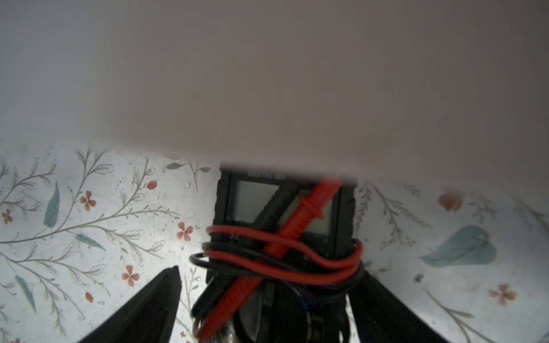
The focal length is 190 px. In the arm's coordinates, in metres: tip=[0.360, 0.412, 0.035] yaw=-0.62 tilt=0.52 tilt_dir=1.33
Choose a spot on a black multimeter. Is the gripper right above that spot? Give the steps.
Black multimeter: at (258, 200)
Where the gripper would land: (267, 278)
Offset right in the image ~ -0.002 m
Offset up in the image ~ 0.038 m
Image right, in the arm's axes = (cos(yaw), sin(yaw)) = (cos(-0.62), sin(-0.62)) = (0.814, -0.581)
Image up, in the arm's axes = (-sin(yaw), cos(yaw)) = (0.581, 0.814)
Move = offset right * image right + offset up * image up = -0.002 * (0.814, -0.581) + 0.038 * (0.581, 0.814) = (0.020, 0.032) m
Target = tip + move = (0.360, 0.412) + (0.020, 0.032) = (0.380, 0.444) m
Distance to move = sqrt(0.020**2 + 0.032**2) = 0.038 m
Lined up (within 0.02 m)? 0.038 >= 0.02, so no
